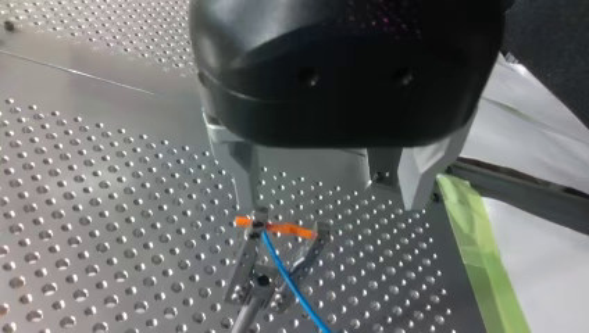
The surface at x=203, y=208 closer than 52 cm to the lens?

yep

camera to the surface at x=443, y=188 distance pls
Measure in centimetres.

Estimated at 50.2 cm.

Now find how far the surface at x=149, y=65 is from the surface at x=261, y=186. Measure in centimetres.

21.1 cm or so.

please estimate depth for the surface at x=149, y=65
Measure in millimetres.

Around 489 mm.

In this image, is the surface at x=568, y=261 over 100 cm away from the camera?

nope

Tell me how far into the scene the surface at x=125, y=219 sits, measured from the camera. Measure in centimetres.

That's 33.9 cm.

